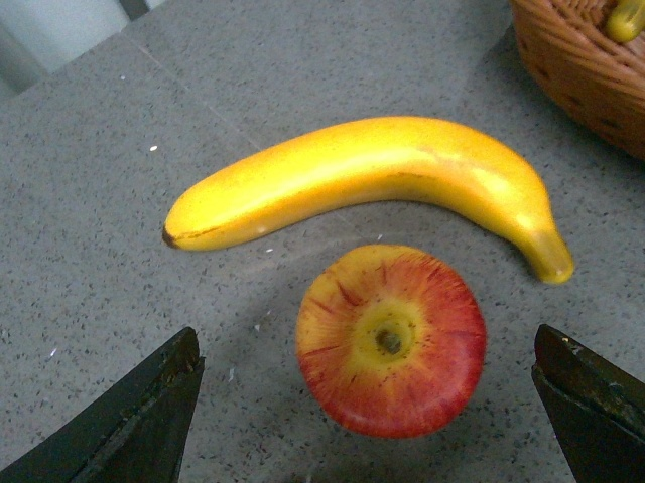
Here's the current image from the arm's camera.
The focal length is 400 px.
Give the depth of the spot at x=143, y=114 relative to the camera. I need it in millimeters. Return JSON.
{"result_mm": 274}
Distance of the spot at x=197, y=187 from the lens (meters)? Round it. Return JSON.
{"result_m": 0.20}
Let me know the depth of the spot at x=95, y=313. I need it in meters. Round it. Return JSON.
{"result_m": 0.21}
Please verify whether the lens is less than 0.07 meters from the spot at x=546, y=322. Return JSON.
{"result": false}
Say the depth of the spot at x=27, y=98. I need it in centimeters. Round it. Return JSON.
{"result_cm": 30}
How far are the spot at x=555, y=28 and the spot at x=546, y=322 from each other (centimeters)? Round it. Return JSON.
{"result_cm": 13}
